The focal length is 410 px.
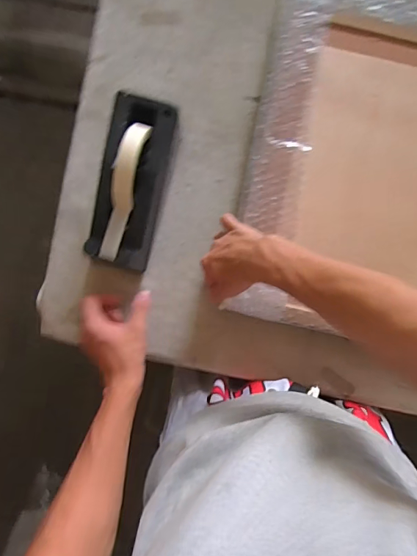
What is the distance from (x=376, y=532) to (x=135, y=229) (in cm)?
38.0

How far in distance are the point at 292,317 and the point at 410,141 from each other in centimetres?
29.7

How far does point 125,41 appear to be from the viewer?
0.567 meters

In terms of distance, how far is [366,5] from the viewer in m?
0.571

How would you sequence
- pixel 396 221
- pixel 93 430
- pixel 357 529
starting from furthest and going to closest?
1. pixel 396 221
2. pixel 93 430
3. pixel 357 529

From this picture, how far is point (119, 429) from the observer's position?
0.432m

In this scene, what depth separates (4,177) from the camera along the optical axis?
1.401 m

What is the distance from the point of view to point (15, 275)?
143.4 centimetres

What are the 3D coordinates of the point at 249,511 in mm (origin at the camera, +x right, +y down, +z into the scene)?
(27, 153, 267)

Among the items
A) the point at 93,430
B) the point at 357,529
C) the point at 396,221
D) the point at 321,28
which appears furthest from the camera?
the point at 396,221

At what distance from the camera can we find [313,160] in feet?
1.787

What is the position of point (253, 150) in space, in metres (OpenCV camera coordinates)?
(0.059, -0.168, 0.546)

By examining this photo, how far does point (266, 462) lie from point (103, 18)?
58.8cm

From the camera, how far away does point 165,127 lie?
482 millimetres

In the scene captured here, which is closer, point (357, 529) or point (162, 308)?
point (357, 529)

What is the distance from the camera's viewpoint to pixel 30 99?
1.315 metres

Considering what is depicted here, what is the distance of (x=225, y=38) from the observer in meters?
0.563

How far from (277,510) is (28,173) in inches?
54.74

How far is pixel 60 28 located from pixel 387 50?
4.237 ft

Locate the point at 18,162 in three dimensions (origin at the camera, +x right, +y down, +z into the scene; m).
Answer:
(-0.642, -0.390, 1.390)

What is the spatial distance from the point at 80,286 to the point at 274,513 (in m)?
0.406
